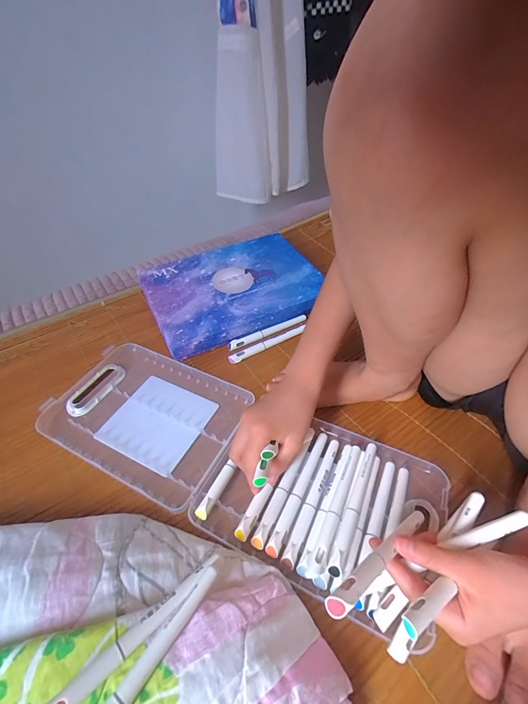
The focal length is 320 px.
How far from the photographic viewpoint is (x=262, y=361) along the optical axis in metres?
0.455

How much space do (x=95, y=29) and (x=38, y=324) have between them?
37.8 centimetres

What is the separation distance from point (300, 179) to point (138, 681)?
43.50 inches

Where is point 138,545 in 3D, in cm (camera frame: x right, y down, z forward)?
(-10.3, 16.0, 26.3)

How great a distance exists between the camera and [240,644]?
0.207 m

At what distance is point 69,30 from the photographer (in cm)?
26.3

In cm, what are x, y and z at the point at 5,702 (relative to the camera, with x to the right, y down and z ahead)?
(-14.7, 19.9, 18.1)

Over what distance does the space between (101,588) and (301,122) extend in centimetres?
106.1

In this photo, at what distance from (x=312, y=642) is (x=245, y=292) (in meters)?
0.408

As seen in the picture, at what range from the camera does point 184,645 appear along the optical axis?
20.2 cm

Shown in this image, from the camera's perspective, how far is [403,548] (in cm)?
22.9

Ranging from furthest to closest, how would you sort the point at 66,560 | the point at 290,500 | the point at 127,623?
the point at 290,500 > the point at 66,560 > the point at 127,623

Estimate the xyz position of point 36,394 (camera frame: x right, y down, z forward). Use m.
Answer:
(-0.297, 0.055, 0.415)

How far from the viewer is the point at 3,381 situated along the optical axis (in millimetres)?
428

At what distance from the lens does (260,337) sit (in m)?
0.476

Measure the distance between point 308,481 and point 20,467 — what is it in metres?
0.312

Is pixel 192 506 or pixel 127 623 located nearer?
pixel 127 623

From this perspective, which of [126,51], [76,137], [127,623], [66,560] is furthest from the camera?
[76,137]

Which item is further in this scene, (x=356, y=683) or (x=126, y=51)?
(x=126, y=51)

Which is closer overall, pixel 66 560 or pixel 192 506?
pixel 66 560

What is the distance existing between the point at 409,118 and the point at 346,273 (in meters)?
0.117

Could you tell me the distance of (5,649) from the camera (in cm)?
19.6

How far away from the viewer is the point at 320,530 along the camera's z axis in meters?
0.278
